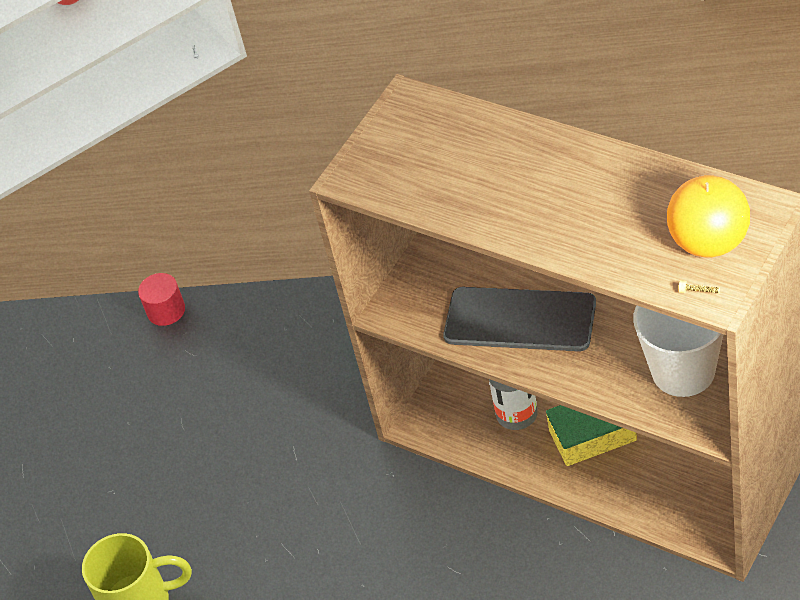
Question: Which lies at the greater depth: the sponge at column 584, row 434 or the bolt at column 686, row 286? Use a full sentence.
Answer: Of the sponge at column 584, row 434 and the bolt at column 686, row 286, the more remote from the camera is the sponge.

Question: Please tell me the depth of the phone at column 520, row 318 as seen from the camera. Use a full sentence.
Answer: The range from the camera to the phone at column 520, row 318 is 205 centimetres.

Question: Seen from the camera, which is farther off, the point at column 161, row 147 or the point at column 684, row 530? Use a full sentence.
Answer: Of the point at column 161, row 147 and the point at column 684, row 530, the one sitting further away is the point at column 161, row 147.

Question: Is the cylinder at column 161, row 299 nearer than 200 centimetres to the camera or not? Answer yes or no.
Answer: No

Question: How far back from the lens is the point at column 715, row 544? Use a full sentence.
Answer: Looking through the camera, the point at column 715, row 544 is about 210 centimetres away.

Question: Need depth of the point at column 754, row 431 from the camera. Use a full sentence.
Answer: From the lens, the point at column 754, row 431 is about 191 centimetres away.

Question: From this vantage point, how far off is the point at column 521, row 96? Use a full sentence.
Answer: The camera depth at the point at column 521, row 96 is 367 centimetres.

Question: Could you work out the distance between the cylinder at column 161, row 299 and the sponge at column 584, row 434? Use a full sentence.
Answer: Between the cylinder at column 161, row 299 and the sponge at column 584, row 434, the distance is 57 centimetres.

